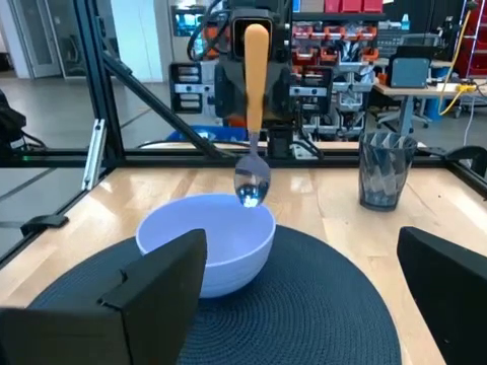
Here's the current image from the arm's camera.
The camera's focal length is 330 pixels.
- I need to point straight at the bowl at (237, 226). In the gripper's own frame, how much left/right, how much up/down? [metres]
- 0.051 metres left, then 0.142 metres down
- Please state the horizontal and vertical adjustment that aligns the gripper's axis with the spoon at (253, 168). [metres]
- 0.027 metres left, then 0.048 metres down
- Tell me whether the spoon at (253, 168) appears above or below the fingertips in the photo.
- above
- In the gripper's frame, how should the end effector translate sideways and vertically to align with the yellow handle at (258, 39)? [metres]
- 0.020 metres left, then 0.073 metres up
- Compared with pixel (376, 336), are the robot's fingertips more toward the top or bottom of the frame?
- top
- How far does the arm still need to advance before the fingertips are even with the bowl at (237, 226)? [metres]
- 0.279 metres
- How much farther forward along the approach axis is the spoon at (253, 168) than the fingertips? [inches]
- 8.9 inches
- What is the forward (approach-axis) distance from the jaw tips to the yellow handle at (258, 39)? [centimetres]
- 19.5 centimetres
